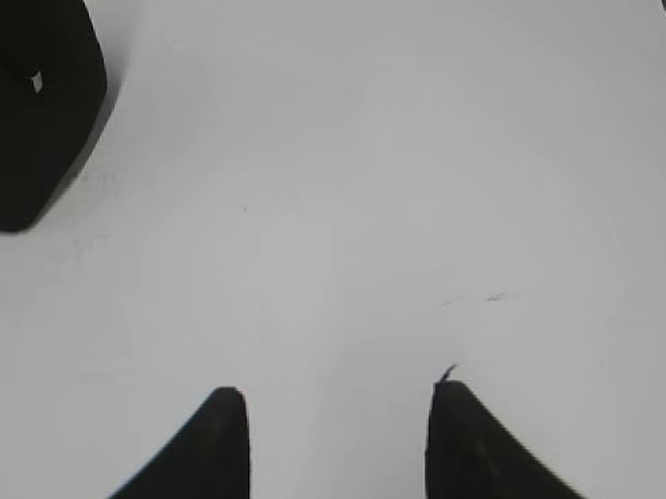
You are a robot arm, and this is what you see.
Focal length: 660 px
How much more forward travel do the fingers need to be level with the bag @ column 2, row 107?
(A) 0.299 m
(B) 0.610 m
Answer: A
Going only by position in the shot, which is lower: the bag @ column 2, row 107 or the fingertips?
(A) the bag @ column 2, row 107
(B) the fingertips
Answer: B
